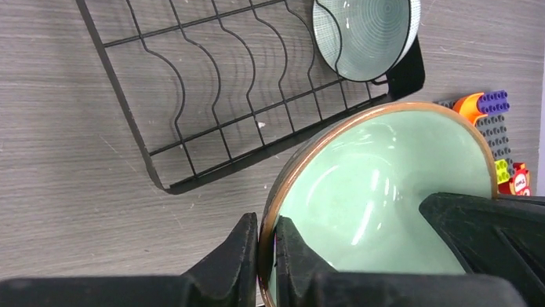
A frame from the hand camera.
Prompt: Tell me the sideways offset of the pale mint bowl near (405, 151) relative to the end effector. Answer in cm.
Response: Right: 6.9 cm

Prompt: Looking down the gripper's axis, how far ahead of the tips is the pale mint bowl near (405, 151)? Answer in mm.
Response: Approx. 38 mm

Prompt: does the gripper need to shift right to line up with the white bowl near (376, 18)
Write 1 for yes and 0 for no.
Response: 1

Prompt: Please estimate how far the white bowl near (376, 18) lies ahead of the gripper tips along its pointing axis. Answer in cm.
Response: Approx. 24.8 cm

